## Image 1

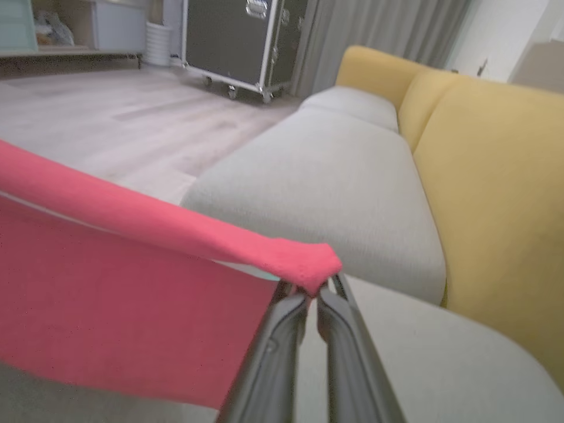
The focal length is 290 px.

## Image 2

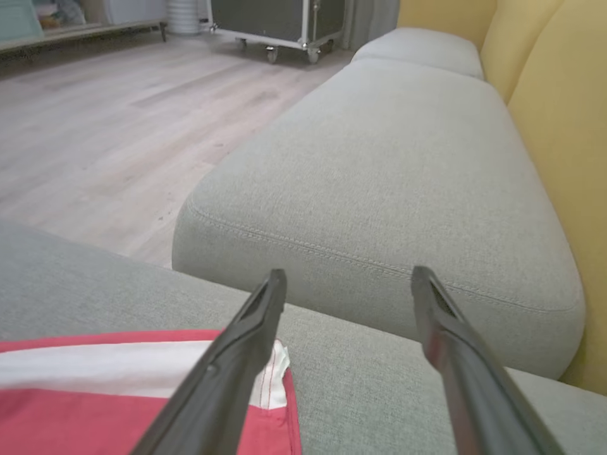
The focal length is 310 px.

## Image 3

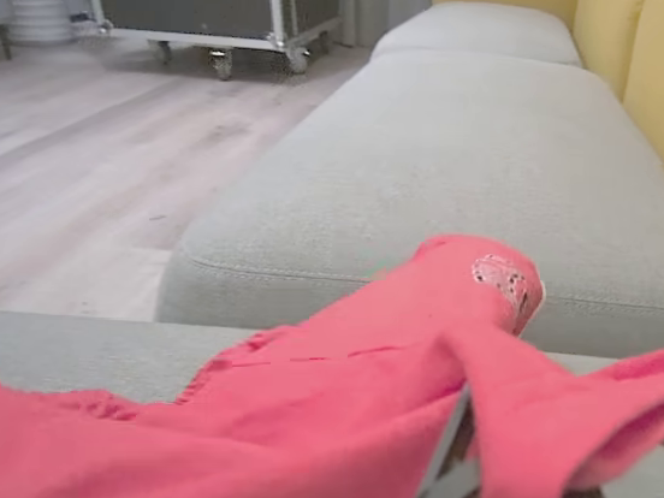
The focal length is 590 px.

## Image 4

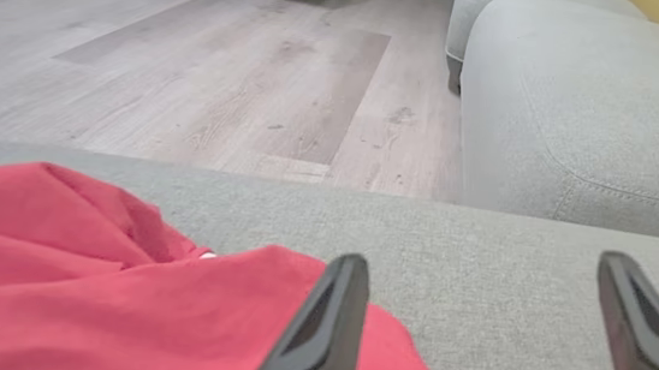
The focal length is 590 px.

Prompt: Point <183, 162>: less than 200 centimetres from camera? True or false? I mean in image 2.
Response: True

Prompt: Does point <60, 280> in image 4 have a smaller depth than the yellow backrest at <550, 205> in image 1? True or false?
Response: True

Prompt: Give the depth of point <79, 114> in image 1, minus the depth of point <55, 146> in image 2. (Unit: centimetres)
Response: 40 centimetres

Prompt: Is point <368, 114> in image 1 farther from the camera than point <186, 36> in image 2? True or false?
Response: False

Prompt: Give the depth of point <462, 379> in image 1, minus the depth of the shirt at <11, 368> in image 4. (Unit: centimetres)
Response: 11 centimetres

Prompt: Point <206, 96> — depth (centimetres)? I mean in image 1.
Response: 248 centimetres

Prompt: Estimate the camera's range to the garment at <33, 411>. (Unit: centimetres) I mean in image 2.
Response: 17 centimetres

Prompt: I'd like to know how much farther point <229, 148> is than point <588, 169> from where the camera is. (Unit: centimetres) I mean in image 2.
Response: 83 centimetres

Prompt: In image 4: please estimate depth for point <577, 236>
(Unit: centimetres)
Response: 34 centimetres

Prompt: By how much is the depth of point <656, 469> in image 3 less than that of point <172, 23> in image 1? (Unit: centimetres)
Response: 295 centimetres

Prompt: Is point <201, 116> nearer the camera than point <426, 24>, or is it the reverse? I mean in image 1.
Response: Point <201, 116>

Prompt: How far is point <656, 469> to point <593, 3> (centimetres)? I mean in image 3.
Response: 191 centimetres

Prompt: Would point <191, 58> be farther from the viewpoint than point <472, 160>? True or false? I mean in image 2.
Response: True

